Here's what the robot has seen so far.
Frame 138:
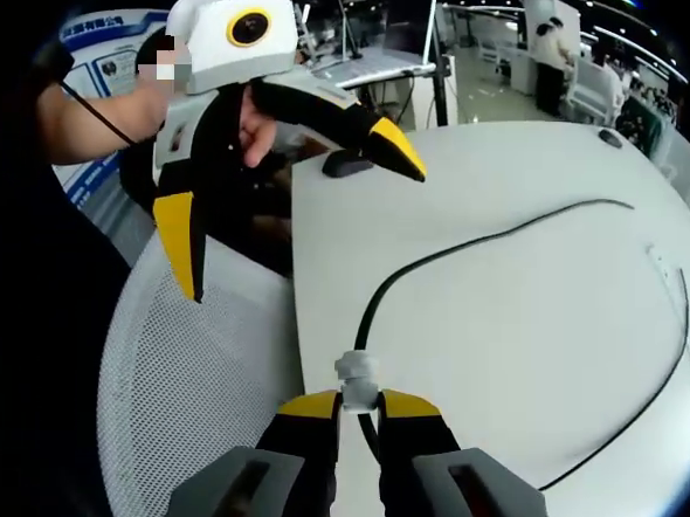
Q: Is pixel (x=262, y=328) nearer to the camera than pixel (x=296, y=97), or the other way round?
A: Pixel (x=296, y=97)
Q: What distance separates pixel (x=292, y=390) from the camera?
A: Roughly 9.6 in
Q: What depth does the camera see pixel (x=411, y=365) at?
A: Roughly 8.4 in
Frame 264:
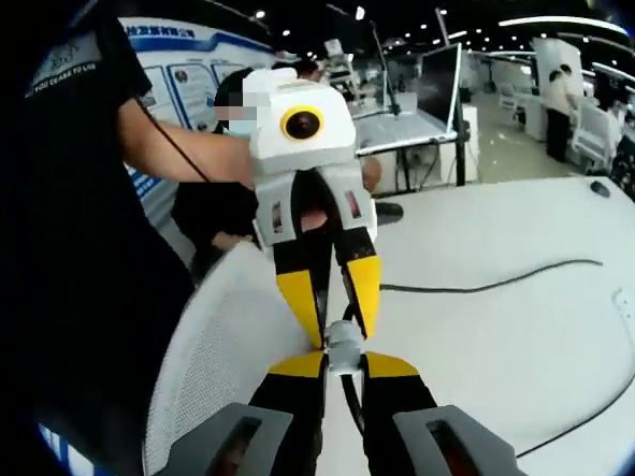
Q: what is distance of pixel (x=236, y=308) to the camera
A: Roughly 11.5 in
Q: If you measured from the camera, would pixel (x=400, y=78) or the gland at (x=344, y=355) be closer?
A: The gland at (x=344, y=355)
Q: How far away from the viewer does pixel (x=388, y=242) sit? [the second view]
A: Roughly 17.8 in
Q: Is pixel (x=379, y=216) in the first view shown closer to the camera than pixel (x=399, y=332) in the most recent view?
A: No
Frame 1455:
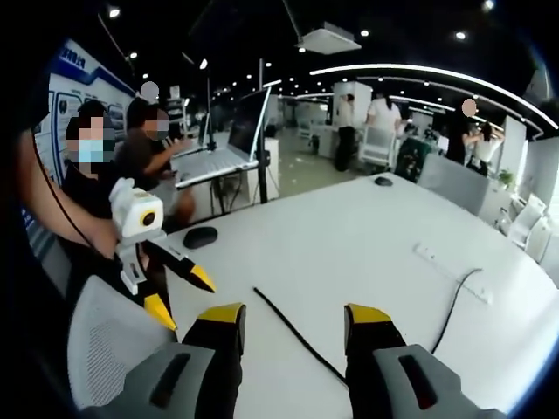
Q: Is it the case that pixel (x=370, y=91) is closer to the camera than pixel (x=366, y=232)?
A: No
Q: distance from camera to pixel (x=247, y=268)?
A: Roughly 15.4 in
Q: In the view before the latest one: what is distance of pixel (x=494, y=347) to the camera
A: Roughly 8.5 in
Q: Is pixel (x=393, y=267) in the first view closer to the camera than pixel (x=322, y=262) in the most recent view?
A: Yes
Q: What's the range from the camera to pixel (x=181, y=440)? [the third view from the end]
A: Roughly 5.4 in
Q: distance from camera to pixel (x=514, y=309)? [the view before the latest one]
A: Roughly 9.5 in
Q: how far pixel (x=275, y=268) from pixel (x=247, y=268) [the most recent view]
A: Roughly 2.4 in
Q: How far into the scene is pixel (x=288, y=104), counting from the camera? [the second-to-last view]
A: Roughly 4.9 in
